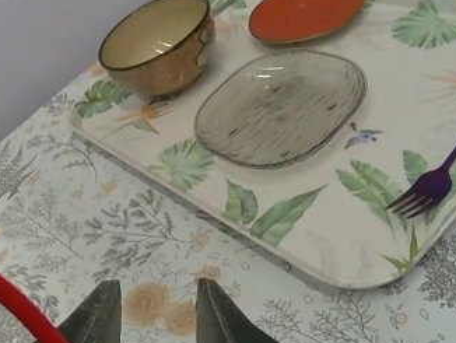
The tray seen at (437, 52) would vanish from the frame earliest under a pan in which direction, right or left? left
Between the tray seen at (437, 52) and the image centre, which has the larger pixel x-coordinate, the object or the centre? the object
